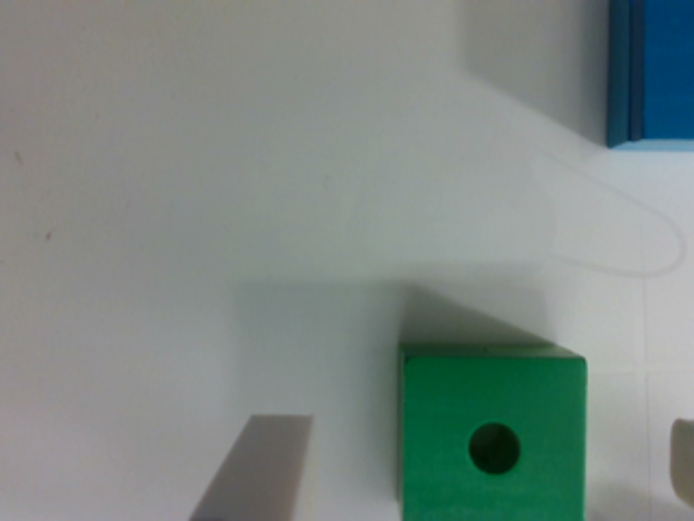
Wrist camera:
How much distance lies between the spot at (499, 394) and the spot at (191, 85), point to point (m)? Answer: 0.154 m
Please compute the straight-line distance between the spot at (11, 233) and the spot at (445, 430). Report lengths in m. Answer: 0.171 m
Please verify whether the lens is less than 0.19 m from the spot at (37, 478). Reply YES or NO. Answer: NO
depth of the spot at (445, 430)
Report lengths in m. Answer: 0.217 m
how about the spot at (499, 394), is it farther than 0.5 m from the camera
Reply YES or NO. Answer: NO
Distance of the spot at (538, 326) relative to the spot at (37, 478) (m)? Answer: 0.194 m
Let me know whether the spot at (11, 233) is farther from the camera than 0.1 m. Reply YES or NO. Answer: YES
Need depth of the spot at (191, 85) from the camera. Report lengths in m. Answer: 0.246 m
